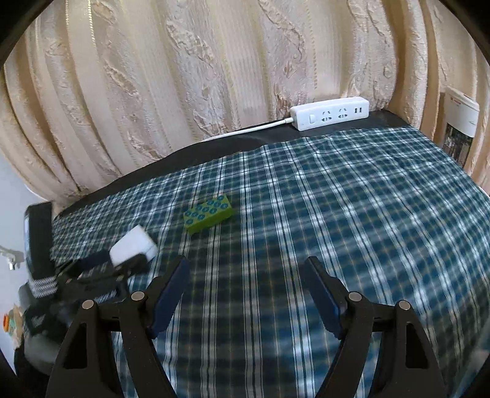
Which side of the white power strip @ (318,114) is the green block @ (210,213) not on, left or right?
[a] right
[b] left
[a]
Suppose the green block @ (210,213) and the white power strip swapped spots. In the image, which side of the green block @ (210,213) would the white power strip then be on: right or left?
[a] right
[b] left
[b]
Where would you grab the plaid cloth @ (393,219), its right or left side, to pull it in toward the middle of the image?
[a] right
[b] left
[b]
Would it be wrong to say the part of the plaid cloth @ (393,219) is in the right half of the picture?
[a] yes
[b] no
[b]
